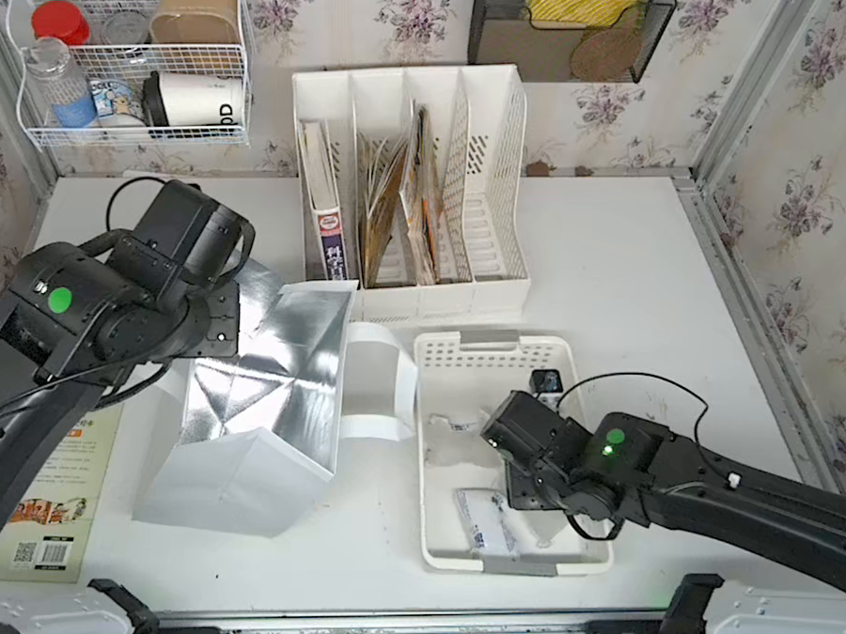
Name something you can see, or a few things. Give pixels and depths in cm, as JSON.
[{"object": "colourful human history book", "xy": [424, 227], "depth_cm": 91.2}]
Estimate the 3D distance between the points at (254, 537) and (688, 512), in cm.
50.4
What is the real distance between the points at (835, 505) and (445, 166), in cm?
74.1
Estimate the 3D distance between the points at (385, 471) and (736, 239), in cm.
75.1
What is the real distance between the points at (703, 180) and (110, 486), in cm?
111.0
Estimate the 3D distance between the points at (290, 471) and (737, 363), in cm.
70.9
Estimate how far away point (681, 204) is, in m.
1.194
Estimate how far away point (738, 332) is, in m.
1.033
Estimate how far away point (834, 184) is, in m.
0.983
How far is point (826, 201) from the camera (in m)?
0.992
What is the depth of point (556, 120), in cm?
119.6
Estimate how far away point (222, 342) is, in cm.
57.1
